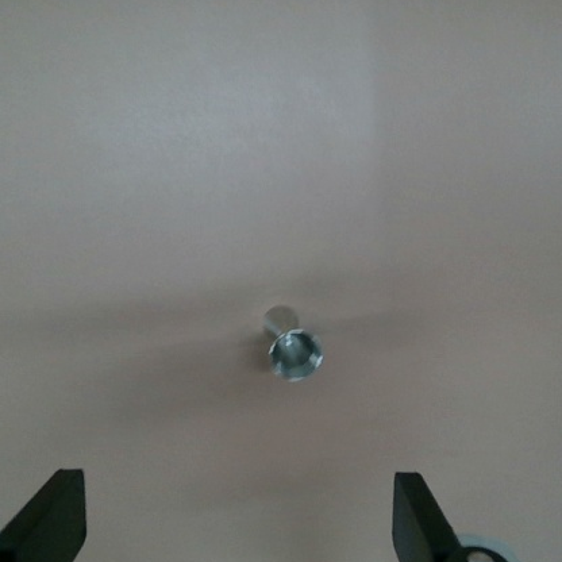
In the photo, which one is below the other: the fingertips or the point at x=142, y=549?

the point at x=142, y=549

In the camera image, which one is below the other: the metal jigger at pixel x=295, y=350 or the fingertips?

the fingertips

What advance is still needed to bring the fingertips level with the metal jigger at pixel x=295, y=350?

0.35 metres

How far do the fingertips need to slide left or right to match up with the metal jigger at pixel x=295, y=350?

0.03 metres right

